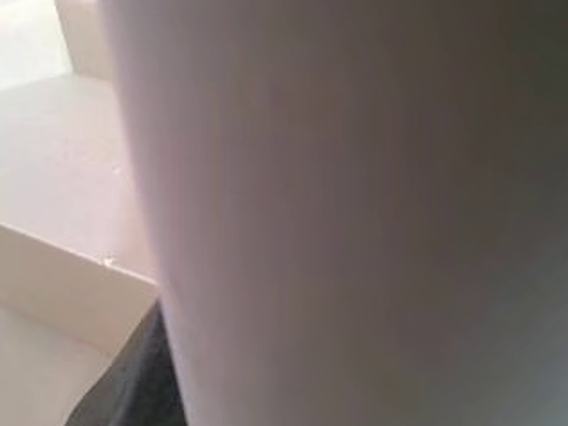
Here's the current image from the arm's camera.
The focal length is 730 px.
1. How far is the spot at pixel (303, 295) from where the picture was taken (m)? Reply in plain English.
The z-distance from the camera to the spot at pixel (303, 295) is 0.055 m.
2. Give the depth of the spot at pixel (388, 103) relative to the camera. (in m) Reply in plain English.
The z-distance from the camera to the spot at pixel (388, 103) is 0.045 m.
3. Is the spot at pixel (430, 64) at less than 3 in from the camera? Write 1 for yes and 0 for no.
1
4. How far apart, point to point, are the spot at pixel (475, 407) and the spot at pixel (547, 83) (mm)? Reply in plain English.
The real-world distance between the spot at pixel (475, 407) and the spot at pixel (547, 83) is approximately 26 mm.
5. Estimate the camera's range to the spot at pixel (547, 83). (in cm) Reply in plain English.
The camera sees the spot at pixel (547, 83) at a depth of 4.3 cm.
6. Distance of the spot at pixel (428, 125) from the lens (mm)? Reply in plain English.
The spot at pixel (428, 125) has a depth from the camera of 45 mm.
